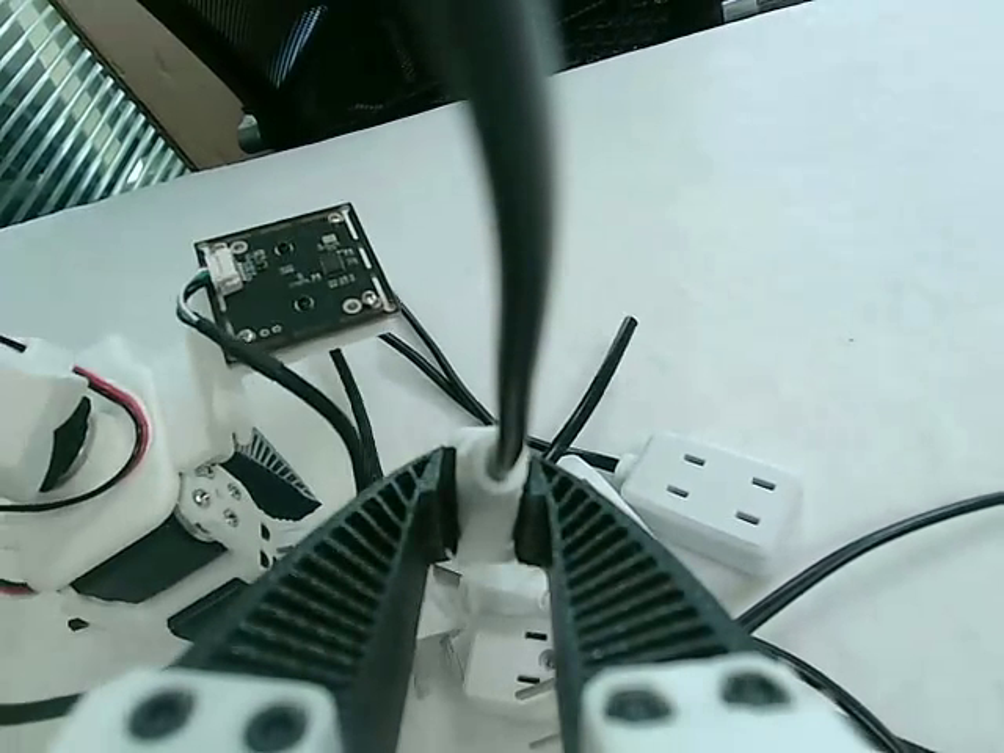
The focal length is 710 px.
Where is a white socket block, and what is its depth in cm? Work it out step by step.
Location: (714, 494)
Edge pixels: (615, 467), (792, 531)
Size in pixels = √((792 − 615)² + (531 − 467)²) = 188 px
Real size ≈ 5.7 cm
Distance = focal length × real size ÷ size in pixels = 710 × 5.7 ÷ 188 = 21.5 cm
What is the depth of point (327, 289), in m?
0.159
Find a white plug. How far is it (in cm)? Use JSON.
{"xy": [490, 520], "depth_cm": 12.8}
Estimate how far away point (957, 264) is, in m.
0.255
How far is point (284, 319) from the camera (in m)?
0.156
